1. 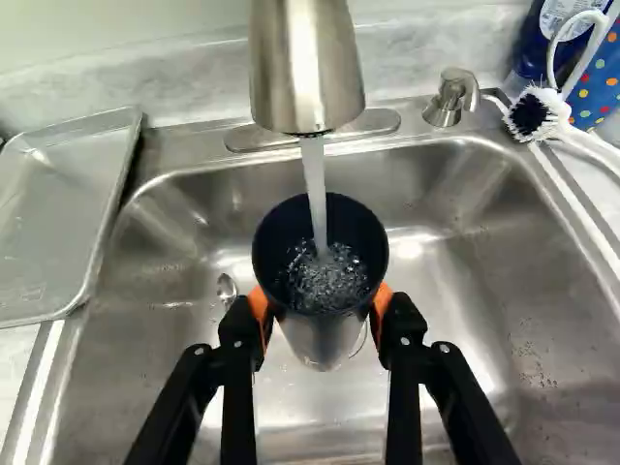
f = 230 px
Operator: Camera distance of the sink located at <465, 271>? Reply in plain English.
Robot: The estimated depth of the sink located at <465, 271> from the camera is 41.2 centimetres.
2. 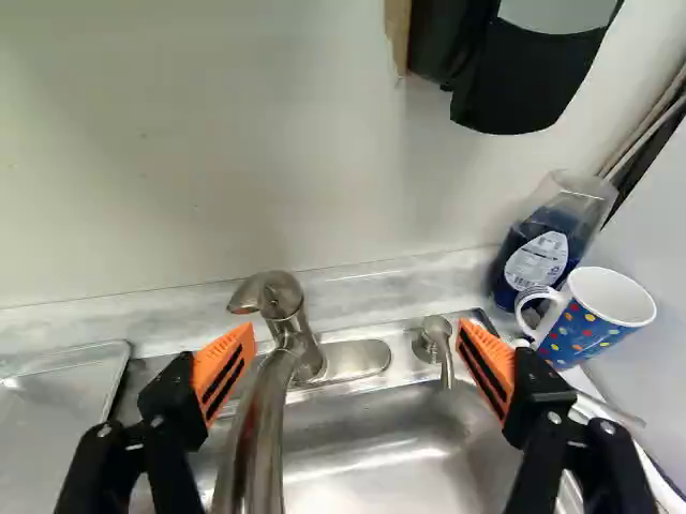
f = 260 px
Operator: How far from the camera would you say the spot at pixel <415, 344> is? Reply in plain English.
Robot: The spot at pixel <415, 344> is at a depth of 39.8 centimetres.
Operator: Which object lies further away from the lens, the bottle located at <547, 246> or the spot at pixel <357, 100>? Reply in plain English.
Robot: Measured from the camera, the farther of the bottle located at <547, 246> and the spot at pixel <357, 100> is the bottle located at <547, 246>.
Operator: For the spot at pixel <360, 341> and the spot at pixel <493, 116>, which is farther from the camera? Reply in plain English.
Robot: Given the spot at pixel <360, 341> and the spot at pixel <493, 116>, the farther one from the lens is the spot at pixel <360, 341>.
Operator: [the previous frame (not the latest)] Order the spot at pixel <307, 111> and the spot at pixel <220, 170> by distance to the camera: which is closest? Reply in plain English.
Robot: The nearer to the camera, of the spot at pixel <307, 111> and the spot at pixel <220, 170>, is the spot at pixel <307, 111>.
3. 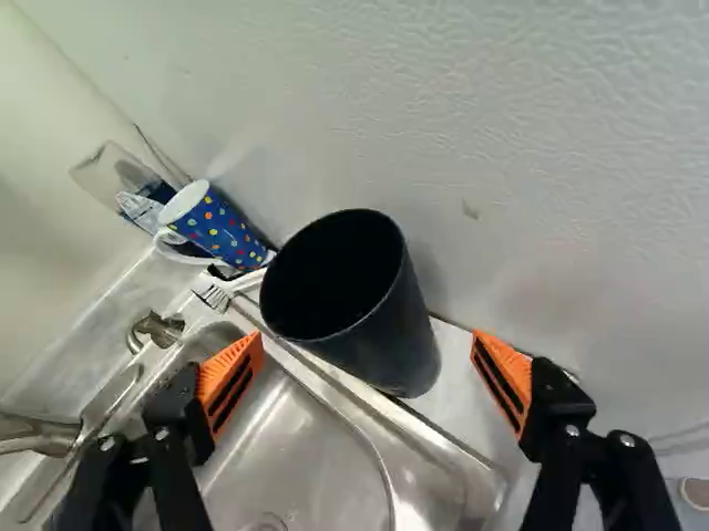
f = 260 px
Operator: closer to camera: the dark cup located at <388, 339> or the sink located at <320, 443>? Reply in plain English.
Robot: Comparing the dark cup located at <388, 339> with the sink located at <320, 443>, the nearer to the camera is the dark cup.
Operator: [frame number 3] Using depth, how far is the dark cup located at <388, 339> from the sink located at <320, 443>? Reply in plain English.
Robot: The vector from the dark cup located at <388, 339> to the sink located at <320, 443> has a length of 41.1 centimetres.
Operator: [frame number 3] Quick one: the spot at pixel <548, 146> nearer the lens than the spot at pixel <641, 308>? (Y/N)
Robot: Y
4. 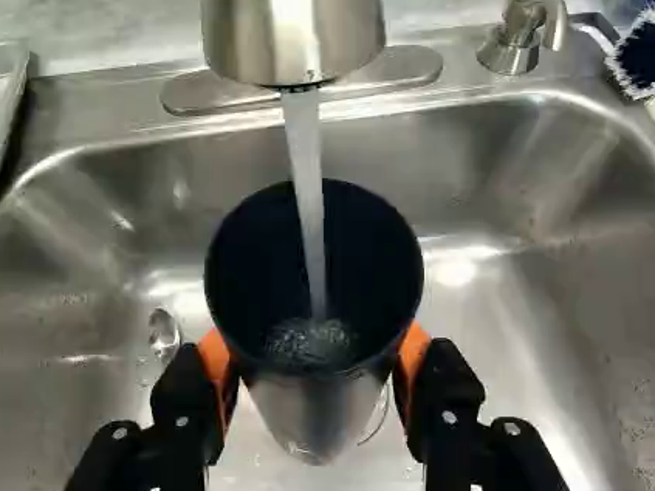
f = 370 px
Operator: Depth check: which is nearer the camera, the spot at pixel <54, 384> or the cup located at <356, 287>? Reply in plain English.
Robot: Of the spot at pixel <54, 384> and the cup located at <356, 287>, the camera is closer to the cup located at <356, 287>.
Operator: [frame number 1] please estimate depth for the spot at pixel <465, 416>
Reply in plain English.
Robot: The distance from the camera to the spot at pixel <465, 416> is 8.9 centimetres.
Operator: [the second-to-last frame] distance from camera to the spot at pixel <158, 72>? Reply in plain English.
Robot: In camera coordinates, the spot at pixel <158, 72> has a depth of 21.1 centimetres.
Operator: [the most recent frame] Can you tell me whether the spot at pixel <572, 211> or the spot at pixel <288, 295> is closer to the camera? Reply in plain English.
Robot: Of the two, the spot at pixel <572, 211> and the spot at pixel <288, 295>, the one nearest the camera is the spot at pixel <288, 295>.
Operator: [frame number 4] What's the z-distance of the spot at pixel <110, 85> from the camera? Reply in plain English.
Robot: Judging by eye, the spot at pixel <110, 85> is 35.6 centimetres from the camera.
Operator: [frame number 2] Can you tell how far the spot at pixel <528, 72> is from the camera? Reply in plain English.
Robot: The estimated depth of the spot at pixel <528, 72> from the camera is 16.0 centimetres.
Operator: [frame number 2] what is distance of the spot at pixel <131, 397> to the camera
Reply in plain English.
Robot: Measured from the camera, the spot at pixel <131, 397> is 35.4 centimetres away.
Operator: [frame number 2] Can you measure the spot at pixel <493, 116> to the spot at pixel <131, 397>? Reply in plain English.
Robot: A straight line from the spot at pixel <493, 116> to the spot at pixel <131, 397> would be 53.5 centimetres long.
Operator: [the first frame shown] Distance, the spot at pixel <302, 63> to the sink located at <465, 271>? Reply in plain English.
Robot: The 3D distance between the spot at pixel <302, 63> and the sink located at <465, 271> comes to 43.9 centimetres.
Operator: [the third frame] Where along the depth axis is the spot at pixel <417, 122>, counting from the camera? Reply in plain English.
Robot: The estimated depth of the spot at pixel <417, 122> from the camera is 11.3 centimetres.
